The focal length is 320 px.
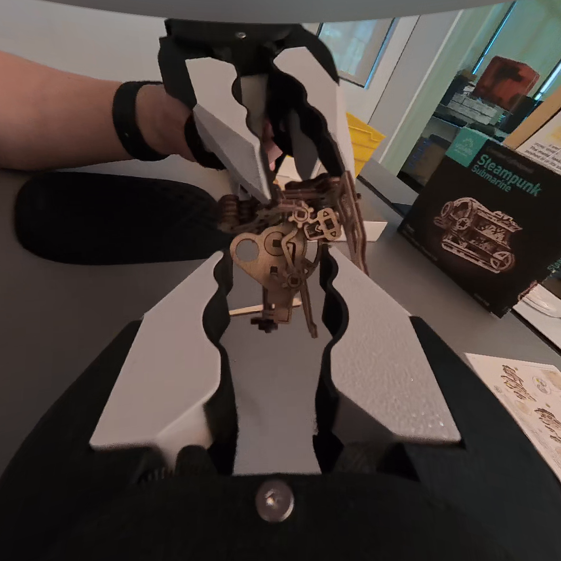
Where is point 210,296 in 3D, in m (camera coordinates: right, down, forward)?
(-0.022, 0.005, 0.102)

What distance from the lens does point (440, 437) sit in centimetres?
6.3

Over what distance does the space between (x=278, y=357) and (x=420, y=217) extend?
1.193 ft

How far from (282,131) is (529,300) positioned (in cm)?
48.5

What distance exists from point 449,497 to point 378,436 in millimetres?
15

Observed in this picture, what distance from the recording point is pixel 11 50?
77.92 inches

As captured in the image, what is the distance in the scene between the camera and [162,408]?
6.9 cm

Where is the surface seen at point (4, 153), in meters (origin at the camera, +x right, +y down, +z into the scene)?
(-0.244, -0.112, 0.281)

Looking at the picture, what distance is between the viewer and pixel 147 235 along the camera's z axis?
0.926ft

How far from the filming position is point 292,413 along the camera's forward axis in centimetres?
21.6

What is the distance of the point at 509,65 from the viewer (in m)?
3.20

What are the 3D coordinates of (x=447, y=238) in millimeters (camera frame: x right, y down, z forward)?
(242, -61, 461)

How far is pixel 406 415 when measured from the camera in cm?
6.7

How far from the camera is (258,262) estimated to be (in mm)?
143

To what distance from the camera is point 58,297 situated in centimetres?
22.1
